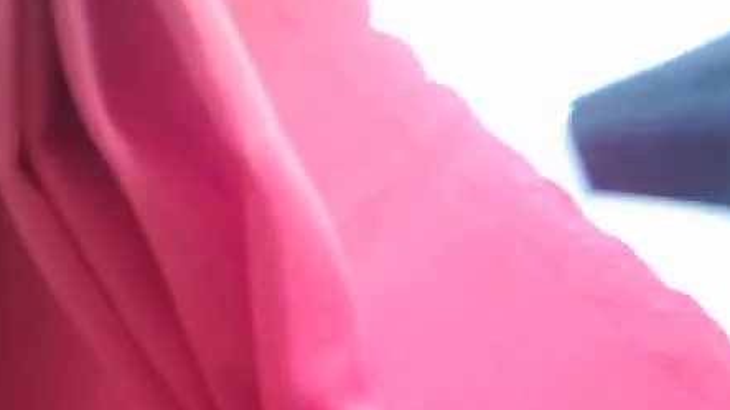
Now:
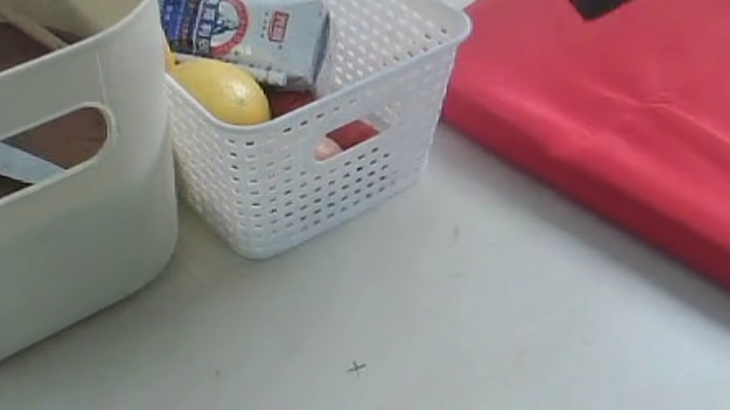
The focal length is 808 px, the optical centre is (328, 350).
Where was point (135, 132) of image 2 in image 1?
out of view
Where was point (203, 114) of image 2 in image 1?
out of view
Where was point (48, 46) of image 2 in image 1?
out of view
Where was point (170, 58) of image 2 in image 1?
out of view
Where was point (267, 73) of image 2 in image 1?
out of view
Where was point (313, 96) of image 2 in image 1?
out of view
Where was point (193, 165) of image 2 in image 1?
out of view
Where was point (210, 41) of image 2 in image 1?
out of view
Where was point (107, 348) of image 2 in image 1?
out of view
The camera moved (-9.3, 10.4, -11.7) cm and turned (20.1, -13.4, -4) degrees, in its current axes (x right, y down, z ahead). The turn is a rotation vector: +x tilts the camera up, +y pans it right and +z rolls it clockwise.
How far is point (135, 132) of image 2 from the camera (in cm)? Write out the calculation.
In image 1: out of view, so can't triangulate
Depth ≈ 33.4 cm
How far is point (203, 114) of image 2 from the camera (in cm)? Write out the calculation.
In image 1: out of view, so can't triangulate
Depth ≈ 35.9 cm
